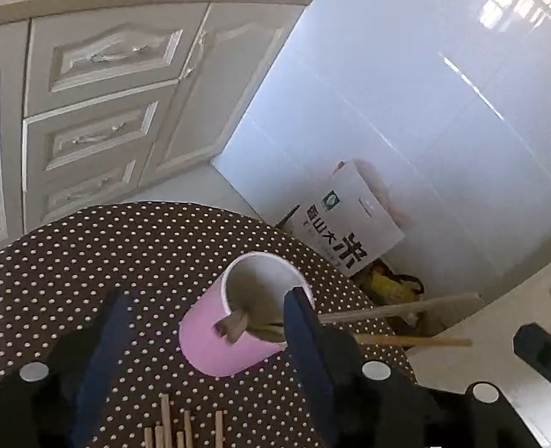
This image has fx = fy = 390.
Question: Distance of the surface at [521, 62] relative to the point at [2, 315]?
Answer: 109.6 cm

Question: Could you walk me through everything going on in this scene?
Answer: A pink cup with a pale interior sits on a dark surface covered in light polka dots, with dark gripper fingers reaching in from the bottom and a wooden utensil by the cup. More thin wooden sticks lie at the bottom edge, and a white package with some printing stands toward the back right. Behind it all are pale cabinets with drawers and a smooth, light-coloured panel.

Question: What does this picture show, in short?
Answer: A robot gripper is at a pink cup and wooden utensils on a dark polka-dot surface, with pale cabinets in the background.

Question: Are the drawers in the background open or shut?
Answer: Shut

